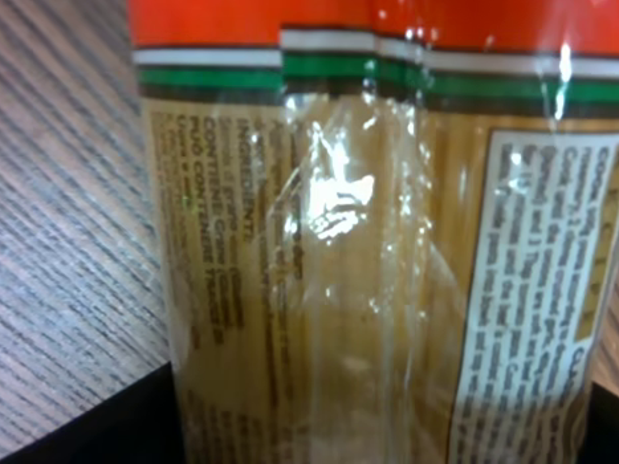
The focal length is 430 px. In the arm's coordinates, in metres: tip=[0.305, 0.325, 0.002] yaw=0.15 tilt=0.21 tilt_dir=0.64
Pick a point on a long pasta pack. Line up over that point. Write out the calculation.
Long pasta pack: pixel (396, 127)
Where the gripper would land: (361, 358)
Offset right in the picture ~ 0.000 m
Offset up in the picture ~ 0.058 m
Picture right, in the arm's axes = (cos(yaw), sin(yaw)) = (cos(0.15), sin(0.15)) = (0.989, 0.149)
Picture up, in the arm's axes = (-sin(yaw), cos(yaw)) = (-0.149, 0.989)
Move = offset right * picture right + offset up * picture up = 0.000 * (0.989, 0.149) + 0.058 * (-0.149, 0.989) = (-0.009, 0.057) m
Goal = tip + move = (0.305, 0.325) + (-0.009, 0.057) = (0.296, 0.382) m
Distance to move = sqrt((-0.009)**2 + 0.057**2) = 0.058 m
Lined up before moving (within 0.02 m)? 0.058 >= 0.02, so no
